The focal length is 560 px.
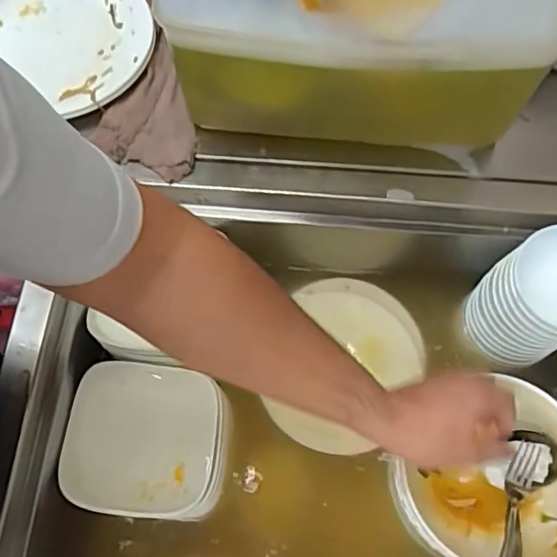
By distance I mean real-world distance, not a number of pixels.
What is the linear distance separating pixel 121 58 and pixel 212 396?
1.298 feet

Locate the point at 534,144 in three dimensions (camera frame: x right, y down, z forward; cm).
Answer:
(28.1, -14.7, 63.0)

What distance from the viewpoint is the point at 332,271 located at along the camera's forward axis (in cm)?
70.9

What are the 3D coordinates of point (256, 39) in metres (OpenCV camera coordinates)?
(-0.019, -0.198, 0.468)

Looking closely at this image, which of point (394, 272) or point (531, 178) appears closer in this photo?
point (531, 178)

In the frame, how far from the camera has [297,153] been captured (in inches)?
23.86

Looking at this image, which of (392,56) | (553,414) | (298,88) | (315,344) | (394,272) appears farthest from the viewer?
(394,272)

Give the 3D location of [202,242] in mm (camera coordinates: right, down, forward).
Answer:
(-51, -24, 374)

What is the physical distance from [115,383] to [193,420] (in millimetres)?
92

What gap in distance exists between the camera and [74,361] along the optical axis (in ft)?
1.878

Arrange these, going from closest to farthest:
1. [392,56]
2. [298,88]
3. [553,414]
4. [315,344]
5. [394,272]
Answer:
[315,344] < [392,56] < [298,88] < [553,414] < [394,272]

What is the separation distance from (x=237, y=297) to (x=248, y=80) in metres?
0.235

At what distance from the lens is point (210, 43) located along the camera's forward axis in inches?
18.86

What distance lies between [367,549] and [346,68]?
0.470 meters

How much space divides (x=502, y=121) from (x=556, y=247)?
0.135 m

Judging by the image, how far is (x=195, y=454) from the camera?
0.589 m

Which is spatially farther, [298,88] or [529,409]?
[529,409]

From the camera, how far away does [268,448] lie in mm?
620

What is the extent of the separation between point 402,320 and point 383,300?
1.30 inches

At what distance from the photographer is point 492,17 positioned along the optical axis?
1.927ft

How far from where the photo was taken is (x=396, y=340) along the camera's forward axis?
27.27 inches

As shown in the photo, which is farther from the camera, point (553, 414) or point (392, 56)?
point (553, 414)

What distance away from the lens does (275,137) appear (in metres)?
0.607
